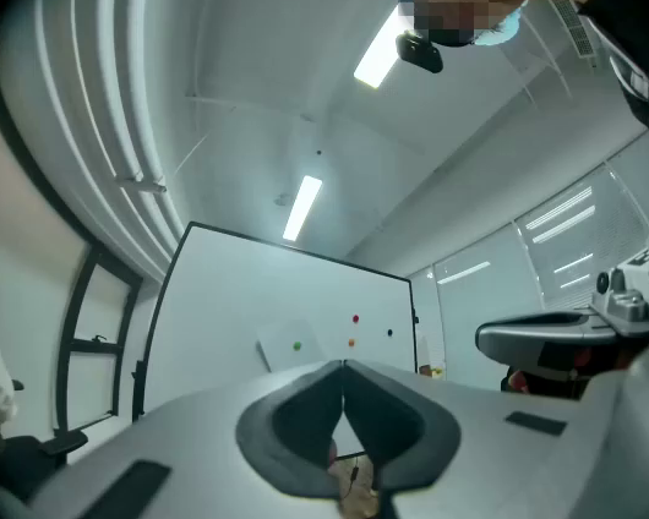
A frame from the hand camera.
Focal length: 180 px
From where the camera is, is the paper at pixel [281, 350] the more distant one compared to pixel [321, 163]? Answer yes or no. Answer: No.
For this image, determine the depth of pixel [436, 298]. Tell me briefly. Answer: About 7.0 ft.
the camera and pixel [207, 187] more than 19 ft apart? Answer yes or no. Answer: No.
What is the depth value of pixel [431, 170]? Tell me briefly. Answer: Roughly 7.0 ft from the viewpoint.
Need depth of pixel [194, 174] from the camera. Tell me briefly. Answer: Maybe 7.3 ft.
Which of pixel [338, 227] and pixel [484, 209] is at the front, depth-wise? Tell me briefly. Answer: Pixel [484, 209] is in front.
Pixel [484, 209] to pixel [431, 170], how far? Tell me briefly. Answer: Best guess: 2.9 ft.
